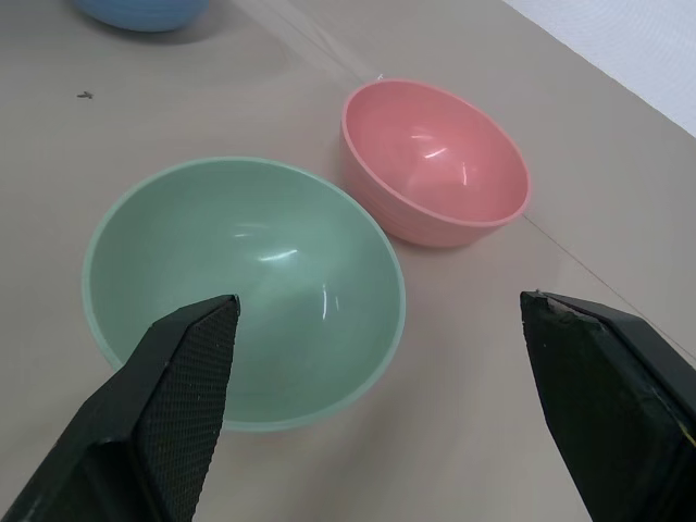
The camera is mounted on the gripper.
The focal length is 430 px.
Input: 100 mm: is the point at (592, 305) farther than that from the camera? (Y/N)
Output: N.
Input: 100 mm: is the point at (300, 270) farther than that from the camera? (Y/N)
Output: Y.
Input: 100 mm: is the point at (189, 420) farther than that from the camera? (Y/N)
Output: N.
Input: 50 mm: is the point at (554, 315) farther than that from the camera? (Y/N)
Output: Y.
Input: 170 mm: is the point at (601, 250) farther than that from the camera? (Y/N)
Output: Y.
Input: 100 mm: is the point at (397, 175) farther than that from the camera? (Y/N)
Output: Y.
